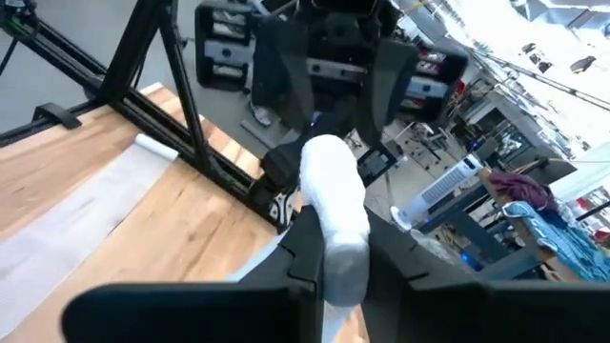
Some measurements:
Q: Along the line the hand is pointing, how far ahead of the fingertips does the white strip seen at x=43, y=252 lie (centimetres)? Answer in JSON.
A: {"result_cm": 22.0}
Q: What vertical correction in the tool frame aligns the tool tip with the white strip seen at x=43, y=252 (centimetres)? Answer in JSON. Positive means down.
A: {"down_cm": 17.3}
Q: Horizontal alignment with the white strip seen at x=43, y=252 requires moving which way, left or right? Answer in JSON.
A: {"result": "left"}
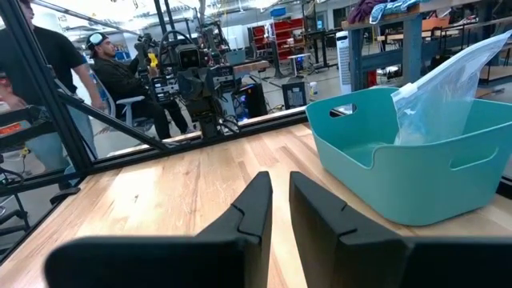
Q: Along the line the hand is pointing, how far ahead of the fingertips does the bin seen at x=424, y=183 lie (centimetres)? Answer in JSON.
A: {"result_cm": 15.4}
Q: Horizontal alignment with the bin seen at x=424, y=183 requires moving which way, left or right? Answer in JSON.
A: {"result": "right"}
